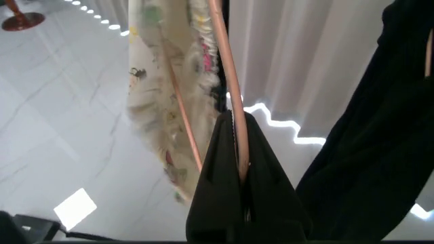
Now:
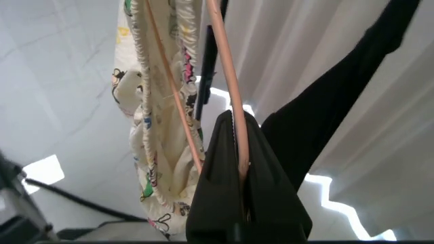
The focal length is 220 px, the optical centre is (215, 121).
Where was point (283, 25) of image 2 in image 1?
[282, 17]
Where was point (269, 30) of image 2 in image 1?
[268, 25]
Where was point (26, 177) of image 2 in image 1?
[67, 232]
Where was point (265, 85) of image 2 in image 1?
[275, 80]
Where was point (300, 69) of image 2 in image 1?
[310, 58]
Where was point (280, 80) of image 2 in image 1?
[291, 73]
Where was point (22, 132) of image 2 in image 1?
[49, 185]
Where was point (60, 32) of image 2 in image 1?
[60, 74]
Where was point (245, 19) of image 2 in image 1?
[240, 19]
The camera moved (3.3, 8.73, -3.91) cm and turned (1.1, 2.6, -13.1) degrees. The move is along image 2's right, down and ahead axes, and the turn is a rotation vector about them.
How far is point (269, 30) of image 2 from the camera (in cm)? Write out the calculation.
In image 1: (268, 25)
Lens distortion: small
Without the rotation = (268, 25) rotated by (-1.1, -2.6, 13.1) degrees = (277, 44)
Parallax in y = 44 − 30 = 14 px
Pixels from centre = 44 − 121 = -77 px
Depth = (focal length × move down − pixels from centre × move ahead) / parallax = (220 × 8.73 − (-77) × (-3.91)) / 14 = (1920.6 − 301.07) / 14 = 1619.53 / 14 = 115.7 cm
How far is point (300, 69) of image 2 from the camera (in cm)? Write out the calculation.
In image 1: (310, 58)
Lens distortion: small
Without the rotation = (310, 58) rotated by (-1.1, -2.6, 13.1) degrees = (309, 85)
Parallax in y = 85 − 69 = 16 px
Pixels from centre = 85 − 121 = -36 px
Depth = (focal length × move down − pixels from centre × move ahead) / parallax = (220 × 8.73 − (-36) × (-3.91)) / 16 = (1920.6 − 140.76) / 16 = 1779.84 / 16 = 111.2 cm
